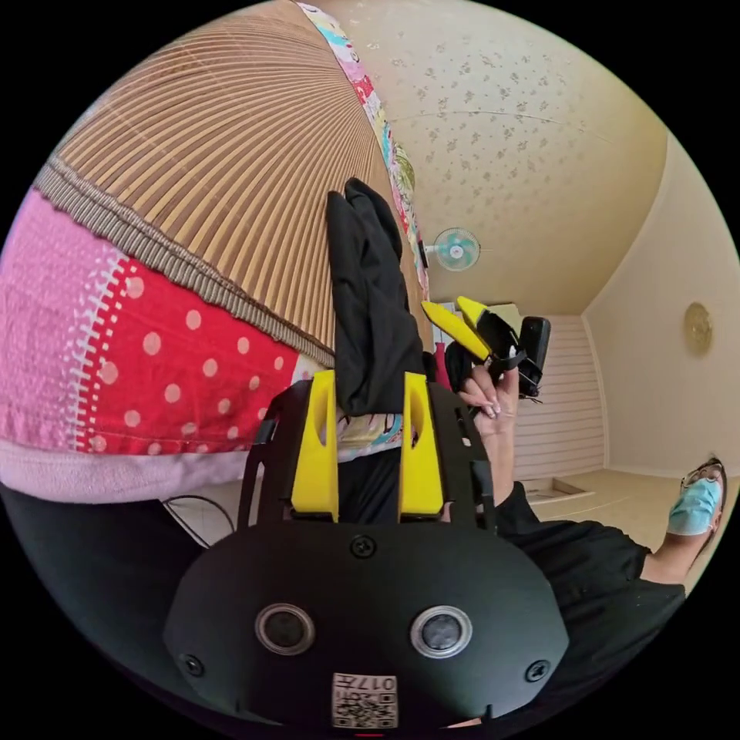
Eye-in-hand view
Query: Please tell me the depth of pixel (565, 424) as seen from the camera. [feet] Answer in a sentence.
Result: Pixel (565, 424) is at a depth of 8.7 feet.
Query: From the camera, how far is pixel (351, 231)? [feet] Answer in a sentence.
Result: Measured from the camera, pixel (351, 231) is 0.8 feet away.
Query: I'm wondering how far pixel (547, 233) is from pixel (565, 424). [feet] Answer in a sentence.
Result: The real-world distance between pixel (565, 424) and pixel (547, 233) is approximately 9.2 feet.
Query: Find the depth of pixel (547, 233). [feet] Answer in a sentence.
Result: The distance from the camera to pixel (547, 233) is 5.6 feet.
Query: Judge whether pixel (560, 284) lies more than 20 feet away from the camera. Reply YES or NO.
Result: NO
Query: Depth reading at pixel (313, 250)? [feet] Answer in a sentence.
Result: The distance between the lens and pixel (313, 250) is 0.7 feet.
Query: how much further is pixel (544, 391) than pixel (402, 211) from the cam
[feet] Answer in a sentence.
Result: Pixel (544, 391) is more remote from the camera than pixel (402, 211) by 5.7 feet.
